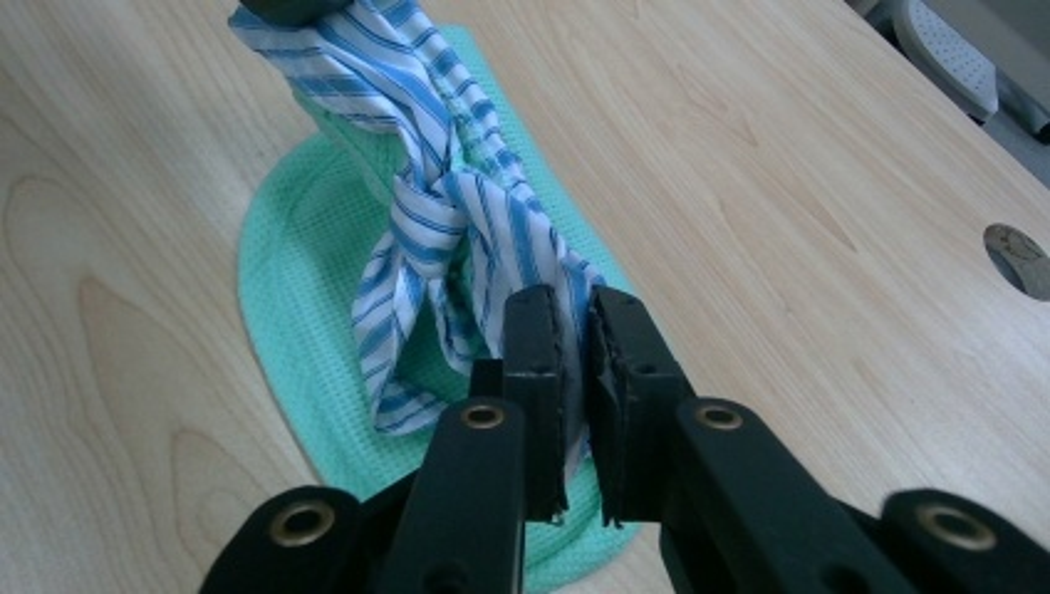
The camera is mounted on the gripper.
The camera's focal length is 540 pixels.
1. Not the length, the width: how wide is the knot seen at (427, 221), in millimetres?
14 millimetres
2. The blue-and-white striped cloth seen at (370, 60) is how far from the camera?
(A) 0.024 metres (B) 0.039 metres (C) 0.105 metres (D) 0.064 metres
(C) 0.105 metres
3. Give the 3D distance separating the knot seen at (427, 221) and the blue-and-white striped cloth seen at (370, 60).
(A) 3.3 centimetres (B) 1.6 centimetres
(A) 3.3 centimetres
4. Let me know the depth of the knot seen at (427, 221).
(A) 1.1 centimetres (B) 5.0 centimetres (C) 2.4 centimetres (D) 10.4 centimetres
(D) 10.4 centimetres
